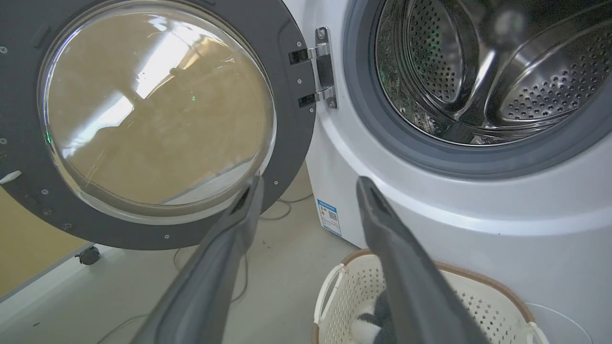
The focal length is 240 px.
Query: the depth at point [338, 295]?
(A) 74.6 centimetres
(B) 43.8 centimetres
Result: B
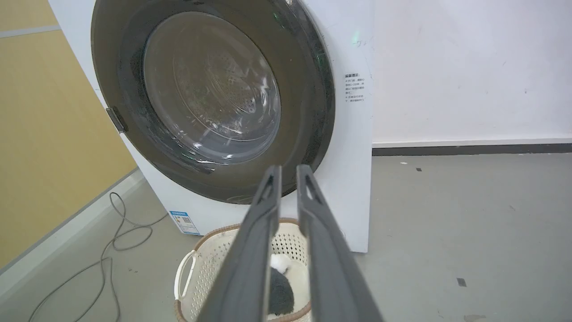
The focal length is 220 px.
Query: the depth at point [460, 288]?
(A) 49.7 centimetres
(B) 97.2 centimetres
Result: A
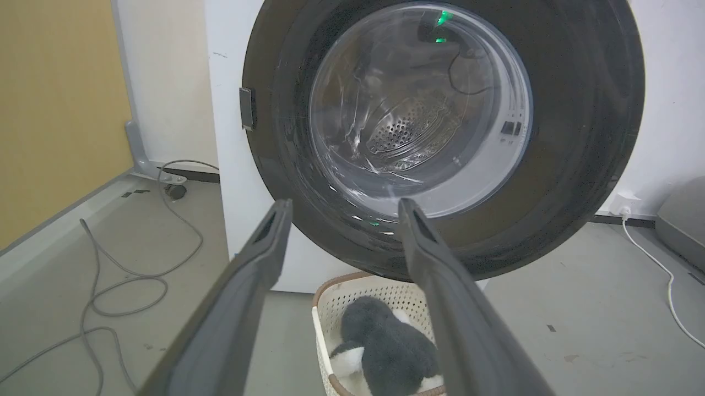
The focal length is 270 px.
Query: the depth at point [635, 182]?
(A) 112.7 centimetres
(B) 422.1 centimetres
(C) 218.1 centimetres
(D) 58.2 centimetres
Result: A
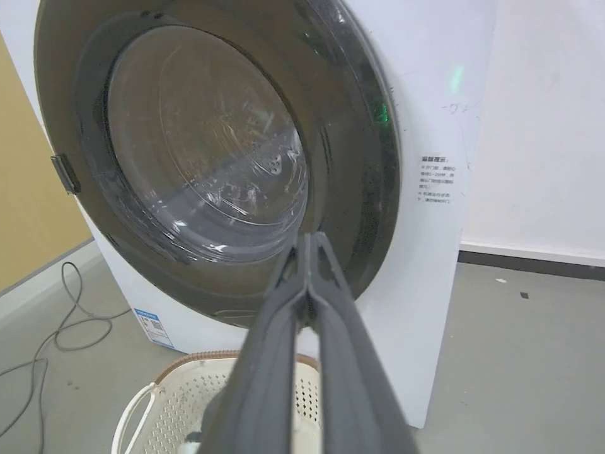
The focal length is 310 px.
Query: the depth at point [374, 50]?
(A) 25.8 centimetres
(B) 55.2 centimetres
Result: A
